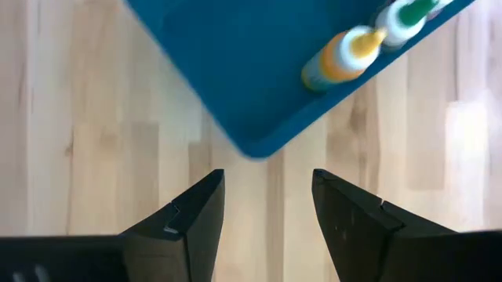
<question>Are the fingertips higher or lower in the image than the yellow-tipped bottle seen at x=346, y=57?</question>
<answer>In the image, the fingertips appear lower than the yellow-tipped bottle seen at x=346, y=57.</answer>
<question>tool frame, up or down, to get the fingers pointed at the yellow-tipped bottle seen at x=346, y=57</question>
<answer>It's up.</answer>
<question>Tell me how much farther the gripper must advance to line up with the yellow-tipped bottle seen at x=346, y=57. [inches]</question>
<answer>3 in along the approach axis.</answer>
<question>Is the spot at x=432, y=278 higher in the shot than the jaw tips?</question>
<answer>No.</answer>
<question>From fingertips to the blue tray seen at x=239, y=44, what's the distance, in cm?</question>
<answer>It measures 20 cm.</answer>
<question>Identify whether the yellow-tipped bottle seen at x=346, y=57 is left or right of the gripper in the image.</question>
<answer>Should be right.</answer>
